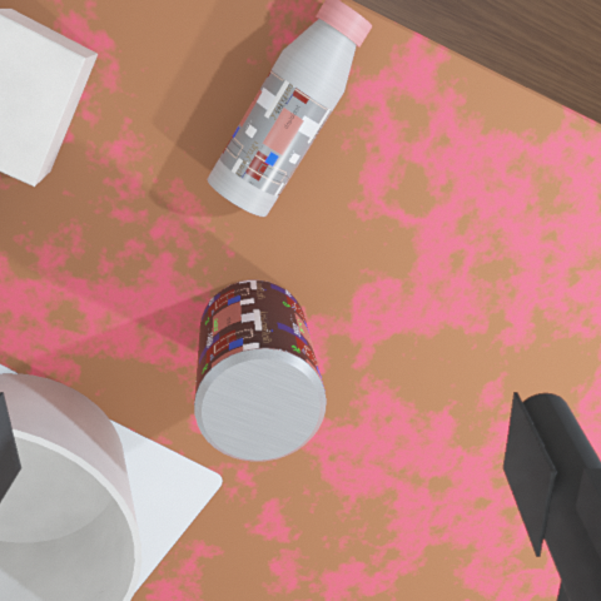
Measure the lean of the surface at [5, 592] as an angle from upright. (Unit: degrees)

13

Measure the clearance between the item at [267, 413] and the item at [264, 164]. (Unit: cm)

5.1

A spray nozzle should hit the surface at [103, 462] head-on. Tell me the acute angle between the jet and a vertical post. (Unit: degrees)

77

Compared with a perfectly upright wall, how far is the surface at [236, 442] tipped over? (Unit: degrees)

90

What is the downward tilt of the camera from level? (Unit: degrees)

66

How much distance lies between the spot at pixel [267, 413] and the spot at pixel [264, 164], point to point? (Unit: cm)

14.2

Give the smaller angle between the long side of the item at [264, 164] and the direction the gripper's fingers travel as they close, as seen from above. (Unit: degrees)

57

